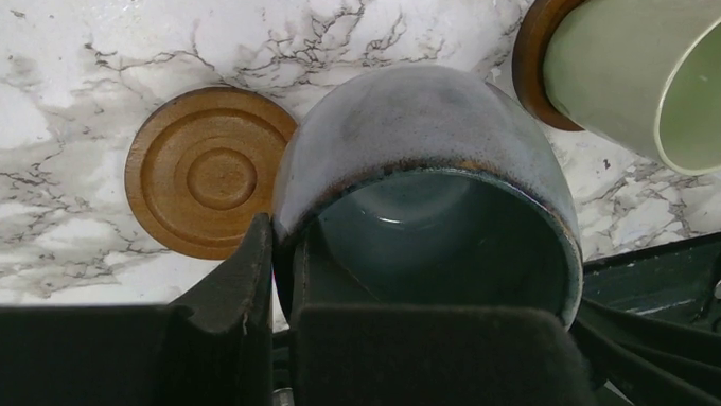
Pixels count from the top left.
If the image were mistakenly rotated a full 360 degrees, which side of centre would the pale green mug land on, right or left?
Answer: right
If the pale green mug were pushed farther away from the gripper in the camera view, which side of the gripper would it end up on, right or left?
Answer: right
